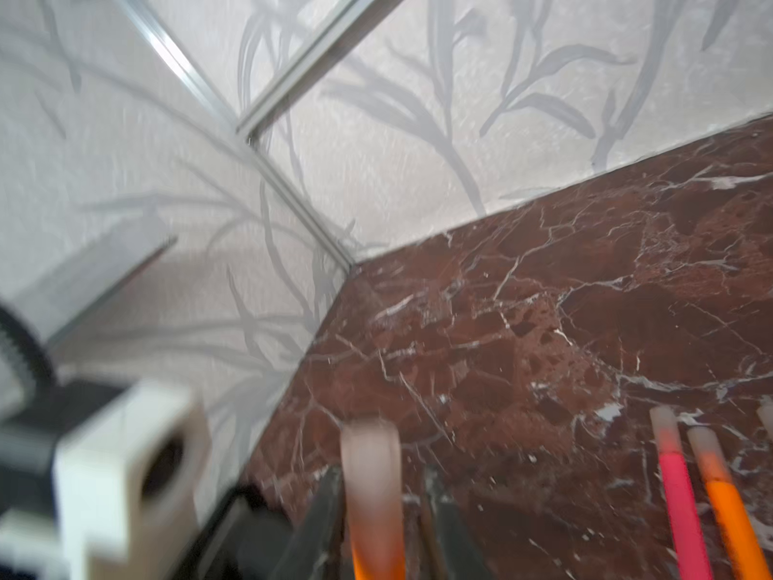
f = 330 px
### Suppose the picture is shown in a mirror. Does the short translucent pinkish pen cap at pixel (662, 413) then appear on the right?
No.

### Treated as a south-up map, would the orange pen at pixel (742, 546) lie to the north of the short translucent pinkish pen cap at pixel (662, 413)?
Yes.

